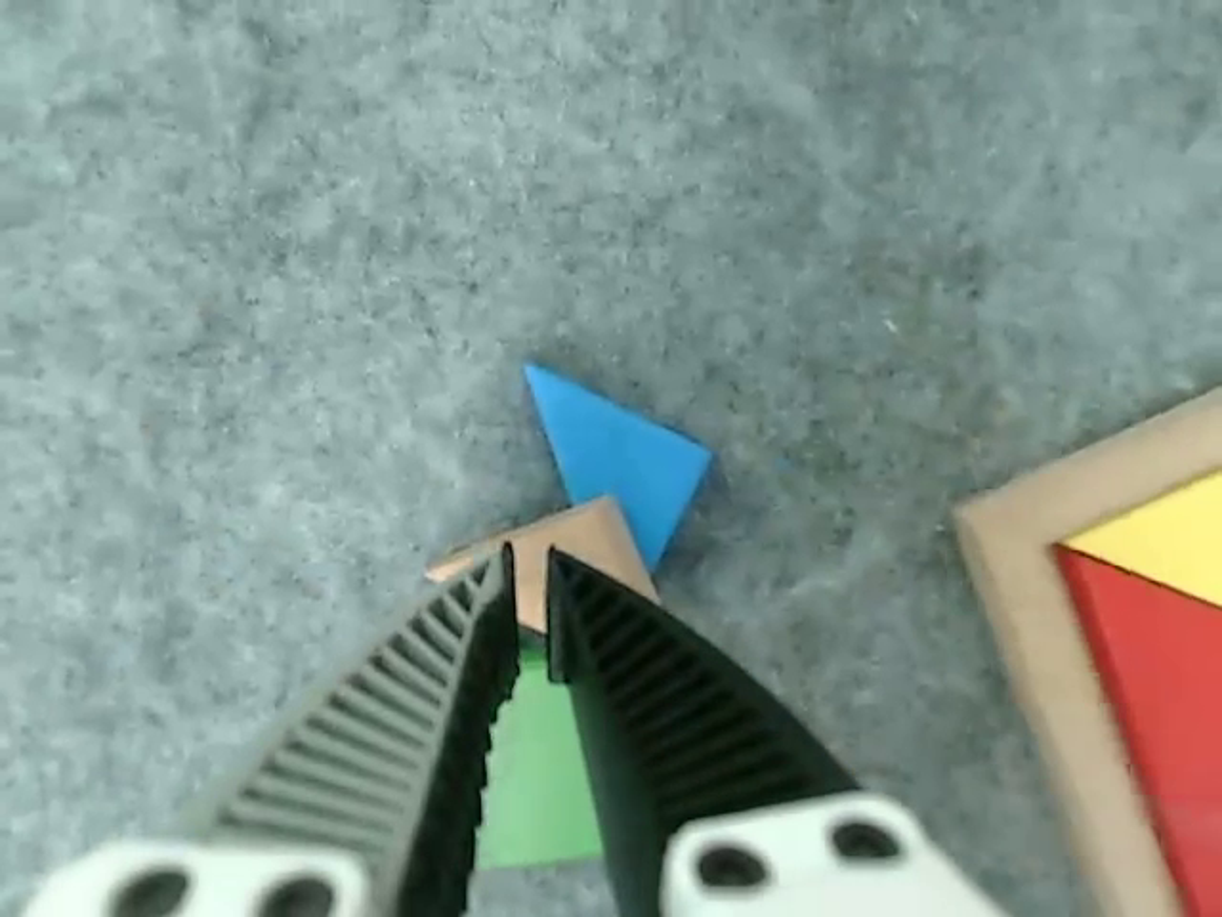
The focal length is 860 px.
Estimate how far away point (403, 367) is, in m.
0.136
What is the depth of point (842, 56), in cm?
13.3
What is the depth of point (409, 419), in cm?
13.7
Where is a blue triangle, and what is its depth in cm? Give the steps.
Location: (621, 465)
Edges: (572, 502), (622, 407)
Size in the image = √((622 - 572)² + (502 - 407)²) = 107 px
Actual size ≈ 1.7 cm
Distance from the camera = focal length × actual size / size in the image = 860 × 1.7 / 107 = 13.7 cm
